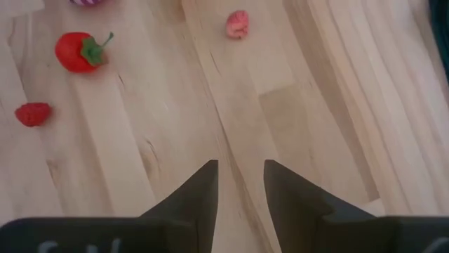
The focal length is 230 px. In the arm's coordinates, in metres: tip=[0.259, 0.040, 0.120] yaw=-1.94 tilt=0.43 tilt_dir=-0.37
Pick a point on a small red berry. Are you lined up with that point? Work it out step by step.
Small red berry: at (33, 113)
Spot straight below the gripper: (231, 155)
Offset right in the image: about -0.193 m
Offset up in the image: about 0.039 m
Image right, in the arm's axes = (cos(yaw), sin(yaw)) = (cos(-1.94), sin(-1.94)) = (-0.361, -0.933)
Image up, in the arm's axes = (-sin(yaw), cos(yaw)) = (0.933, -0.361)
Move = offset right * image right + offset up * image up = -0.193 * (-0.361, -0.933) + 0.039 * (0.933, -0.361) = (0.106, 0.166) m
Target = tip + move = (0.259, 0.040) + (0.106, 0.166) = (0.365, 0.206) m
Length of the move = sqrt(0.106^2 + 0.166^2) = 0.197 m
Lined up (within 0.02 m)? 0.197 >= 0.02, so no
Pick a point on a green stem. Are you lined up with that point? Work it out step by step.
Green stem: at (93, 52)
Spot straight below the gripper: (231, 155)
Offset right in the image: about -0.134 m
Offset up in the image: about 0.098 m
Image right, in the arm's axes = (cos(yaw), sin(yaw)) = (cos(-1.94), sin(-1.94)) = (-0.361, -0.933)
Image up, in the arm's axes = (-sin(yaw), cos(yaw)) = (0.933, -0.361)
Move = offset right * image right + offset up * image up = -0.134 * (-0.361, -0.933) + 0.098 * (0.933, -0.361) = (0.140, 0.090) m
Target = tip + move = (0.259, 0.040) + (0.140, 0.090) = (0.399, 0.130) m
Length of the move = sqrt(0.140^2 + 0.090^2) = 0.166 m
Lined up (within 0.02 m)? 0.166 >= 0.02, so no
